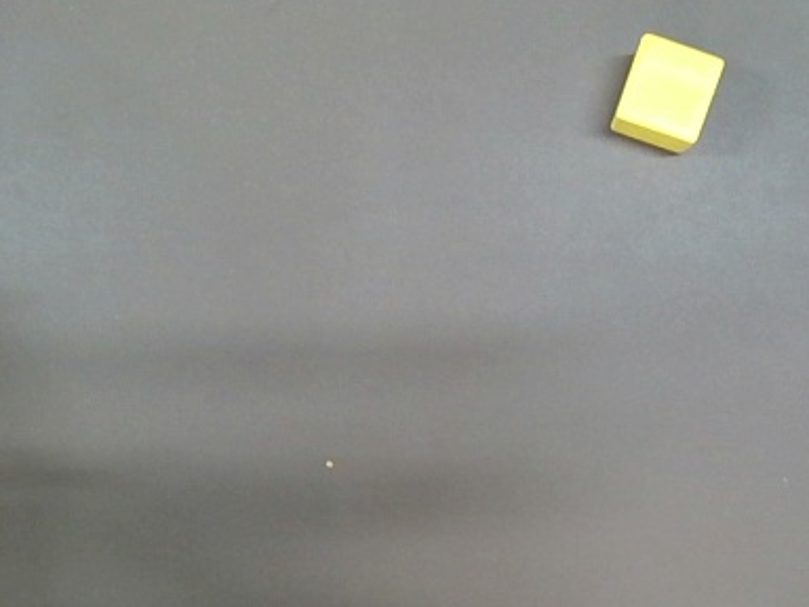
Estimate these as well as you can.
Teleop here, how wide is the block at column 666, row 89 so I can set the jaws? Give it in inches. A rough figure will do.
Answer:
around 2 in
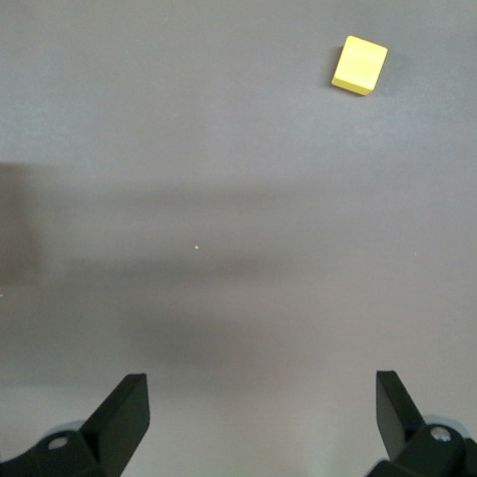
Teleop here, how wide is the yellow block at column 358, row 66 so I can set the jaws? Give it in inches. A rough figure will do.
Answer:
around 2 in
